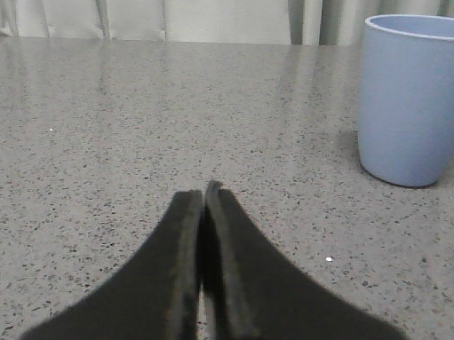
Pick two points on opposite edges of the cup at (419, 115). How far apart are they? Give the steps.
Real span: about 11.9 cm
Endpoints: (414, 185), (427, 16)
Span in the image = sqrt((427 - 414)^2 + (185 - 16)^2) = 169 px
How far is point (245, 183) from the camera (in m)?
0.30
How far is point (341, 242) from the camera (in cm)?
24.4
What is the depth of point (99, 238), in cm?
24.2
